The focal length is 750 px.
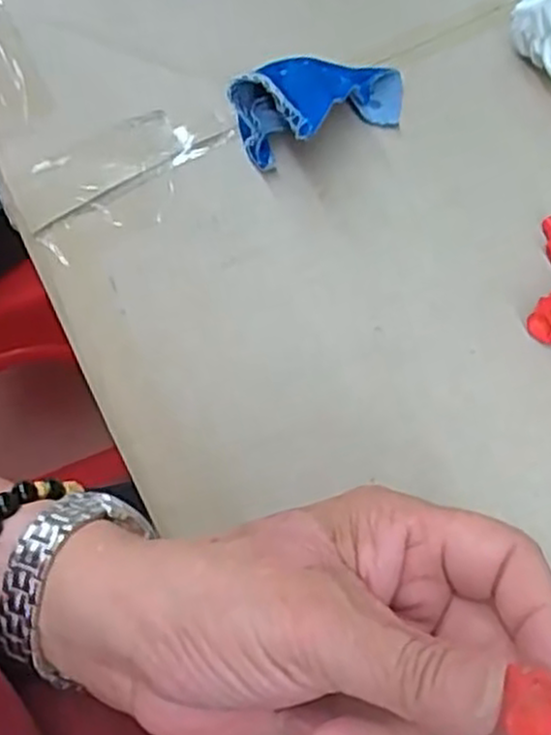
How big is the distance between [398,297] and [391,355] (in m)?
0.03

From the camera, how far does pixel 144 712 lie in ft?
0.71

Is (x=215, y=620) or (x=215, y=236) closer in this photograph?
(x=215, y=620)

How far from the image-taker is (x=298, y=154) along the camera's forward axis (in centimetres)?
33.3

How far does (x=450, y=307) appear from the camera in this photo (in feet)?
1.00

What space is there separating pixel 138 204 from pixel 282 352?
0.09 metres

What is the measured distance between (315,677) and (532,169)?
0.23 metres

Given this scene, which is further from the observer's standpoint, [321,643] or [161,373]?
[161,373]

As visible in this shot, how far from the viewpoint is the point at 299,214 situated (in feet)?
1.07

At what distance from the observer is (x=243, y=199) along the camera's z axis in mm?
330

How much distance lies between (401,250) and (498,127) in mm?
75

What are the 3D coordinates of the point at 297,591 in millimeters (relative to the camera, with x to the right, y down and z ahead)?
(6, 57, 192)

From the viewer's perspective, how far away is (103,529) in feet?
0.77

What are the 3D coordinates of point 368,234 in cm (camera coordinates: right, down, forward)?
(4.0, -5.6, 31.8)

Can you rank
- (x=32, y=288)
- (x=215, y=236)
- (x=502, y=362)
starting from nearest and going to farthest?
(x=502, y=362) → (x=215, y=236) → (x=32, y=288)

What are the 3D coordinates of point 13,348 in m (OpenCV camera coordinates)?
(-0.221, -0.016, 0.678)

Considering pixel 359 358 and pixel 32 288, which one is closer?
pixel 359 358

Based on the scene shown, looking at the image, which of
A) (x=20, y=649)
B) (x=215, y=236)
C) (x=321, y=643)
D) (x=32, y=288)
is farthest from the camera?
(x=32, y=288)

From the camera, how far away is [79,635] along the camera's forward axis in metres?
0.22

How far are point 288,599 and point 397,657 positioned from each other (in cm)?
3.1

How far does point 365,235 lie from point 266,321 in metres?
0.06

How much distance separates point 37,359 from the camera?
69.1cm

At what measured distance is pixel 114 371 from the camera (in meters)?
0.32
